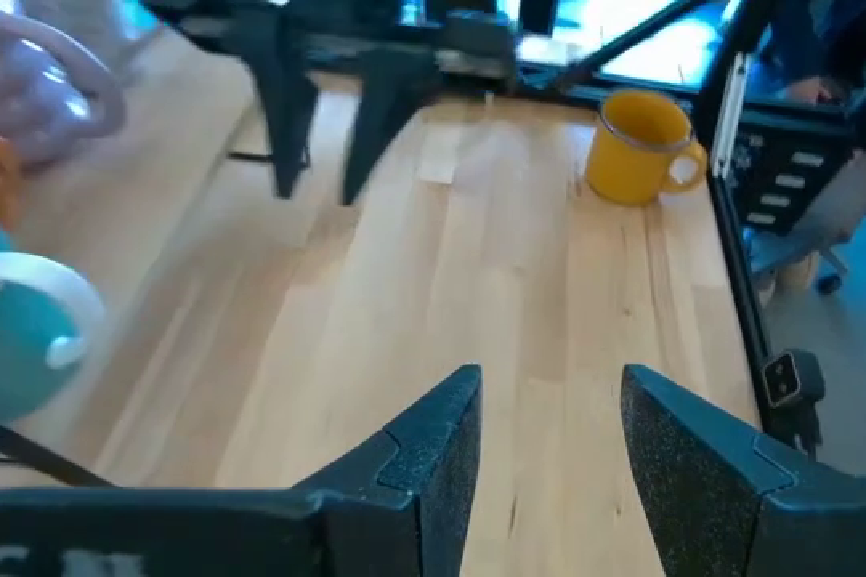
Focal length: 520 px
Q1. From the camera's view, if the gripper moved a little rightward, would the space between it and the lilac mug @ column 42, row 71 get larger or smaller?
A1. larger

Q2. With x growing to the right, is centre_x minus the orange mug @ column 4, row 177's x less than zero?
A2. no

